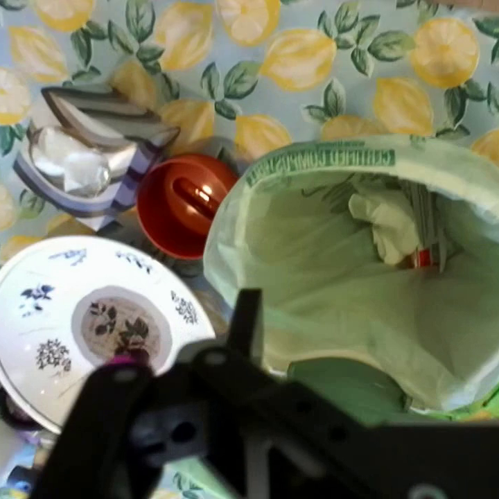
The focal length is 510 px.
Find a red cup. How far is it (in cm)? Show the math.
Location: (184, 188)
Opposite edges: (158, 247), (200, 154)
Apparent size = sqrt((200 - 158)^2 + (247 - 154)^2) = 102 px
True size ≈ 12.9 cm
Depth = focal length * true size / apparent size = 510 * 12.9 / 102 = 64.5 cm
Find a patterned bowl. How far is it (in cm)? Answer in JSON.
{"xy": [89, 303], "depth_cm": 74.9}
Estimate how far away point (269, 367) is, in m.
0.467
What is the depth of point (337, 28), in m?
0.585
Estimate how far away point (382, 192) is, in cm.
60.9
